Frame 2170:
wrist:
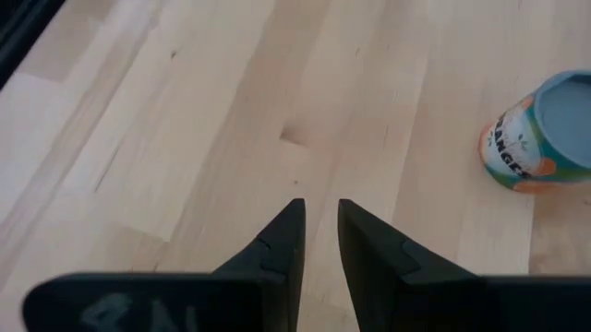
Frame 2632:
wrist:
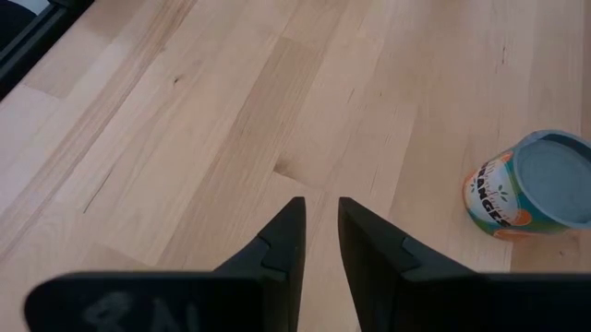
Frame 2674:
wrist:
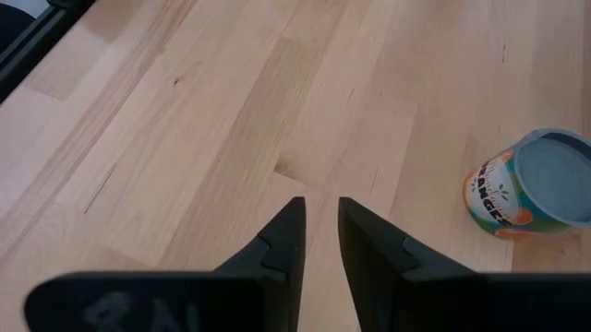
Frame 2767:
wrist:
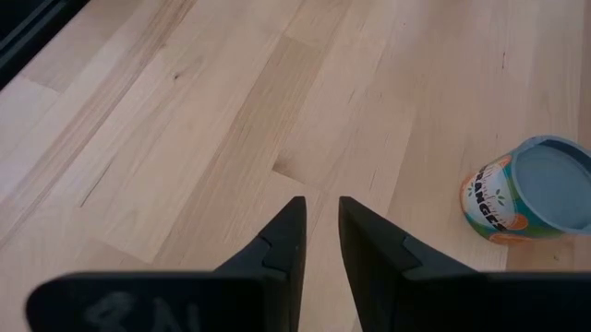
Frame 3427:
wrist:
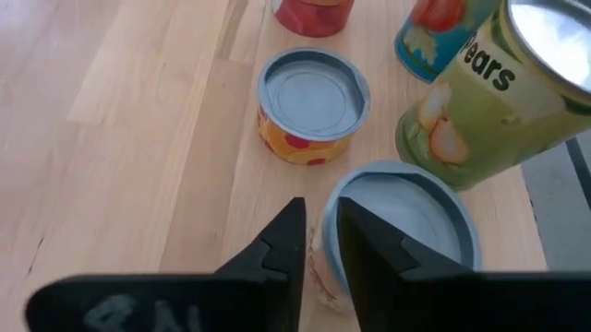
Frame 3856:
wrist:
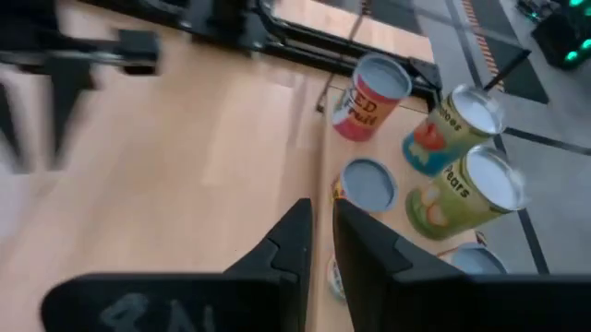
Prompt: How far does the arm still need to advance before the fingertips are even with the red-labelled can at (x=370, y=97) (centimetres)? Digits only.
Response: 23.0

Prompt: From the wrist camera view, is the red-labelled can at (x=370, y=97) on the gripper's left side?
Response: no

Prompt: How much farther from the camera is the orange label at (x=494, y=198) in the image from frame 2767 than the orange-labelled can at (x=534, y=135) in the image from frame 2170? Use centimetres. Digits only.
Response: 2.6

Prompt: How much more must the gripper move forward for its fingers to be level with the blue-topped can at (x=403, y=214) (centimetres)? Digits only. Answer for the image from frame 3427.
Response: 1.7

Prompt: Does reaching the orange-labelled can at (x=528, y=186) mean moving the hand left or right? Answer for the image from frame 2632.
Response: right

